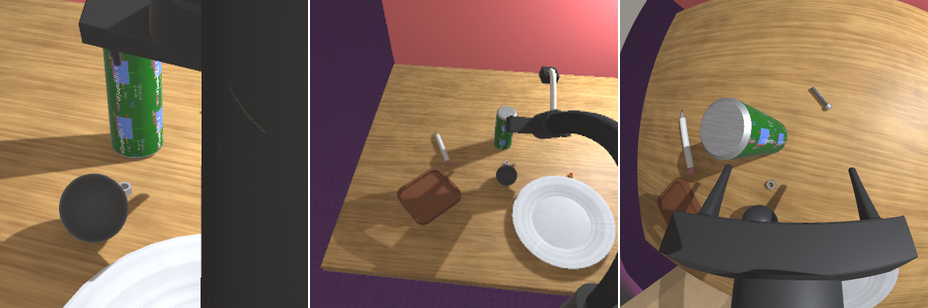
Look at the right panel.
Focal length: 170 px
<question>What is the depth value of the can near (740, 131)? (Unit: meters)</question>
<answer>0.127 meters</answer>
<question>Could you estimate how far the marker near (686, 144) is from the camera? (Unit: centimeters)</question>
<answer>30.0 centimeters</answer>
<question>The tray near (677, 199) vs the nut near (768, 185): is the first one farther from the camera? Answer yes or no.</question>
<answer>Yes</answer>
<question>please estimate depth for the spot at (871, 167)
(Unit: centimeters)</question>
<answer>21.7 centimeters</answer>
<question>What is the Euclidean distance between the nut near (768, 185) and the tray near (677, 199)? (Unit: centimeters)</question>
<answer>22.7 centimeters</answer>
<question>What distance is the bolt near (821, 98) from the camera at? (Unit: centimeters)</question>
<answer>22.8 centimeters</answer>
